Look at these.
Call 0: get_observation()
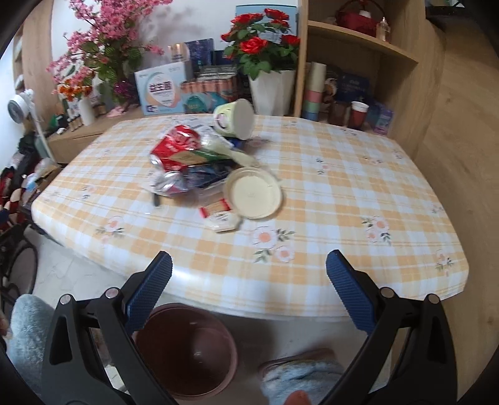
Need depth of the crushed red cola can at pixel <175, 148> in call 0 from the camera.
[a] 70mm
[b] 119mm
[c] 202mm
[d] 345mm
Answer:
d
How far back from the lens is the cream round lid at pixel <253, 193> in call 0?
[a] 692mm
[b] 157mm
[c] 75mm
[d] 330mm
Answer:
d
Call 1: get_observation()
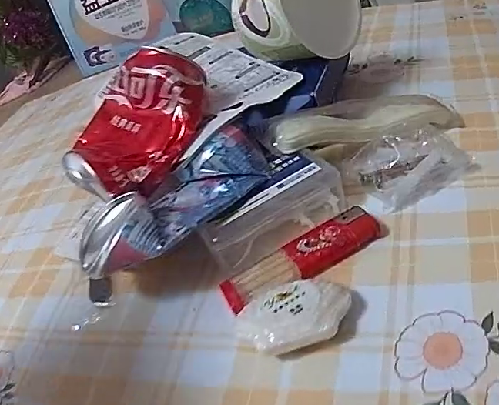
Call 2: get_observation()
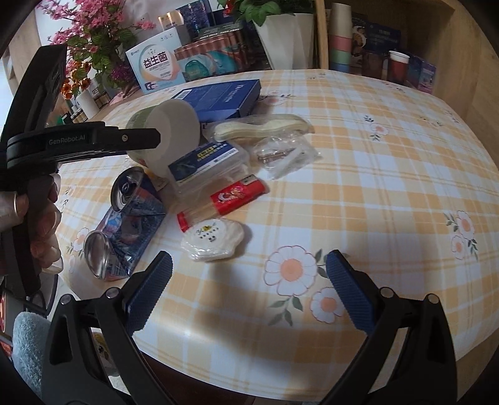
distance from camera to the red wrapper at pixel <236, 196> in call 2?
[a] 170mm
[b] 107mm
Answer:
a
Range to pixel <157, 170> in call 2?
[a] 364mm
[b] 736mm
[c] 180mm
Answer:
c
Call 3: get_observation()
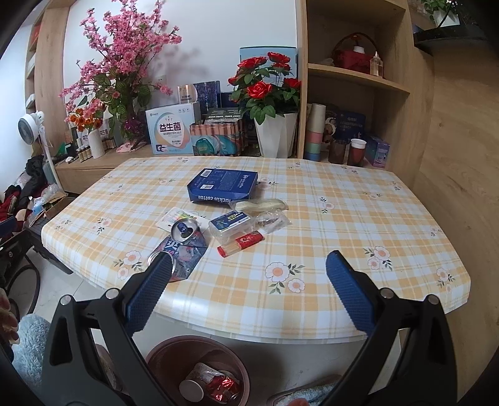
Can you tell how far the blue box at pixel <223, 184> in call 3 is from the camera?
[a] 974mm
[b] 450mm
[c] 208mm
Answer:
b
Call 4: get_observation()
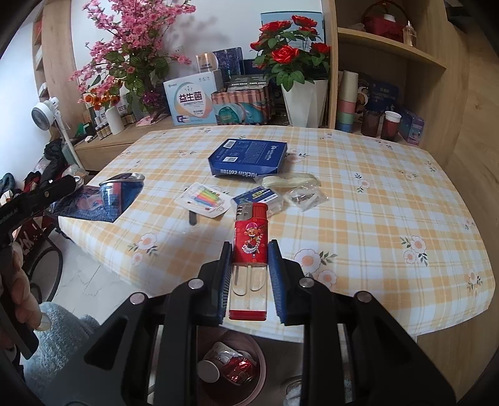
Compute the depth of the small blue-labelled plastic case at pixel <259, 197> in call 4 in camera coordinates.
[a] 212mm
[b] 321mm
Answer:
b
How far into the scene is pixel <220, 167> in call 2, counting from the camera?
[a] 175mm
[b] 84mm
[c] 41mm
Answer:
a
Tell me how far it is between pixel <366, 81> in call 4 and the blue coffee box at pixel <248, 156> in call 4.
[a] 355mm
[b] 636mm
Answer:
b
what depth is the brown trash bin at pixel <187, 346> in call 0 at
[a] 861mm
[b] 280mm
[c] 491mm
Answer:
c
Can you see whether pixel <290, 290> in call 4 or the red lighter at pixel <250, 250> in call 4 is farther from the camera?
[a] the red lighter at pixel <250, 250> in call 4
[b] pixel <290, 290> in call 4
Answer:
a
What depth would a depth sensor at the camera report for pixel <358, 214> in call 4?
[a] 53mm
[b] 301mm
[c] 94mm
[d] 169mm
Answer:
b
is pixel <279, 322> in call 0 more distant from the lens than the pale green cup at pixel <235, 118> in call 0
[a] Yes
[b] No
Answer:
a
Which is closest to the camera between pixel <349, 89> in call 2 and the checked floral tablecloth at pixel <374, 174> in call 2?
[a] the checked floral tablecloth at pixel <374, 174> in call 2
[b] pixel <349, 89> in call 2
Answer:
a
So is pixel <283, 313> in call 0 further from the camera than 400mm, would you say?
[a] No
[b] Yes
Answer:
a
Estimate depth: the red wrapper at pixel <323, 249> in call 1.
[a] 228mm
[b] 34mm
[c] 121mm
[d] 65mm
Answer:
a
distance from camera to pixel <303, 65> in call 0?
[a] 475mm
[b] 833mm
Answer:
a
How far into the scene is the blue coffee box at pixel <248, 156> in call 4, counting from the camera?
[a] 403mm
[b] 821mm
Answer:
a
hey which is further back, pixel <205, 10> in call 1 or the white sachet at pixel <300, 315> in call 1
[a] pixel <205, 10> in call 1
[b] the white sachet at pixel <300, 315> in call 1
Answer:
a
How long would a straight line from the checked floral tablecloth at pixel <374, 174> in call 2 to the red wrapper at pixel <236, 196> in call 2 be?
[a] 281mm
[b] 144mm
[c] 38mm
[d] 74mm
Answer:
b
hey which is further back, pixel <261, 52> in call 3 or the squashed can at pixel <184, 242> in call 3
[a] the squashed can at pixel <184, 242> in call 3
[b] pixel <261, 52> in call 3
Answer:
b
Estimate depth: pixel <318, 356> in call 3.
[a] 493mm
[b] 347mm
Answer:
a
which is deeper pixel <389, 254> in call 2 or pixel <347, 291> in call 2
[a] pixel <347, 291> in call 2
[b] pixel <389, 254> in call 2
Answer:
b
